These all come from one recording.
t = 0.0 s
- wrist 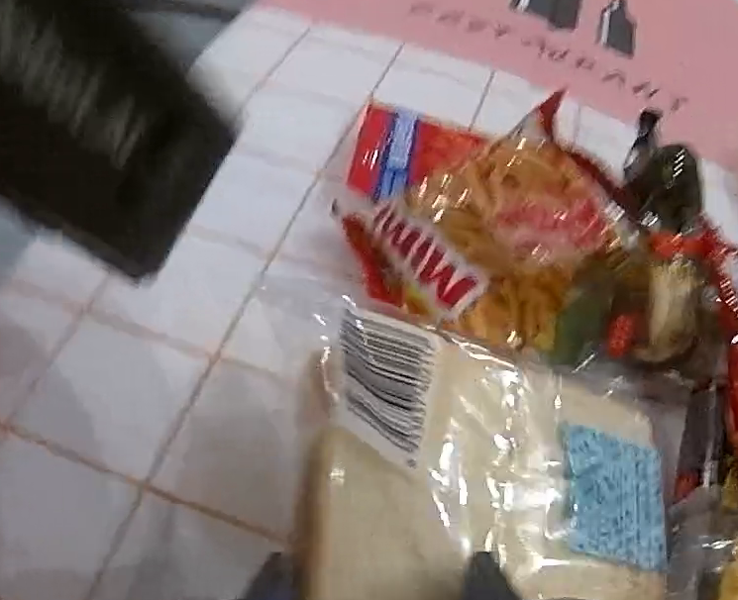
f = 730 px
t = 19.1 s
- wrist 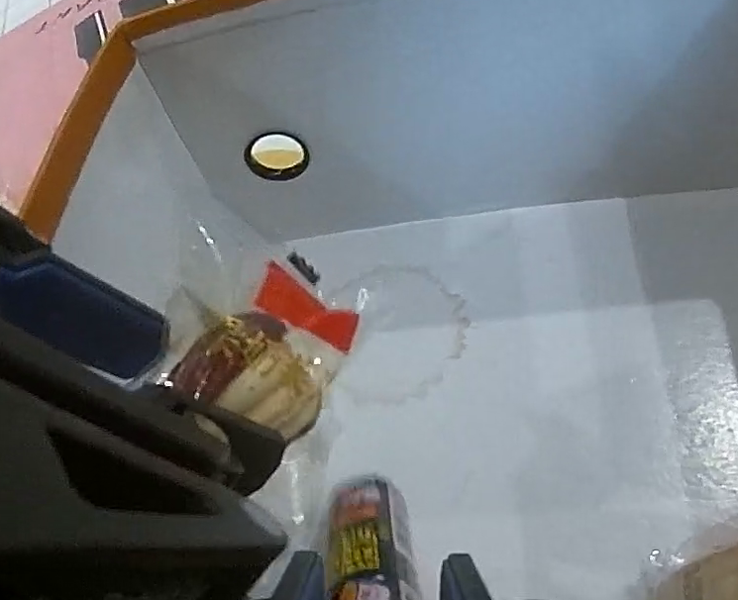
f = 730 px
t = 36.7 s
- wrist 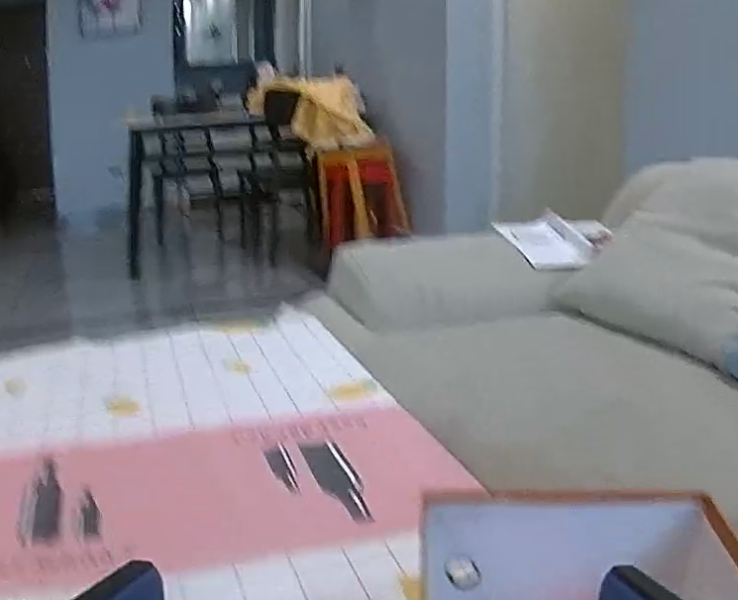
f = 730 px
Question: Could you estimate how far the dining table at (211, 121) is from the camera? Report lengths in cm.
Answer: 341.6 centimeters

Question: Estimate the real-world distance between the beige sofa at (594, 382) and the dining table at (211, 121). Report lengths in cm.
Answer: 283.3 centimeters

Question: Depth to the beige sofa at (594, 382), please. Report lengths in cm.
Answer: 96.1 centimeters

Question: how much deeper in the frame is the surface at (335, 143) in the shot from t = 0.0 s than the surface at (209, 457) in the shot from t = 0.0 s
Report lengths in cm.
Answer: 10.0 centimeters

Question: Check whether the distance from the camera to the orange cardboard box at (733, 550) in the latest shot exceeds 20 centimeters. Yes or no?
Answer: Yes

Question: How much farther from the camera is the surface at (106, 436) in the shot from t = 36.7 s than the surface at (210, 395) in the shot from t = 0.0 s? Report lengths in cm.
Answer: 62.1 centimeters

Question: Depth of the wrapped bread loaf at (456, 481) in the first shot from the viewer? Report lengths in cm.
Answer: 14.6 centimeters

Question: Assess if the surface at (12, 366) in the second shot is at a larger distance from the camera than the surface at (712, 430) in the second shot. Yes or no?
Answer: No

